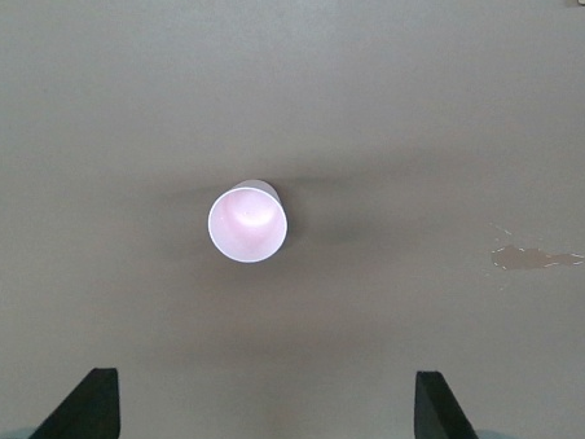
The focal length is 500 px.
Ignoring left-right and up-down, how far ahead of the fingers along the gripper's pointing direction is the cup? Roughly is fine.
398 mm
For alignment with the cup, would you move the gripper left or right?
left
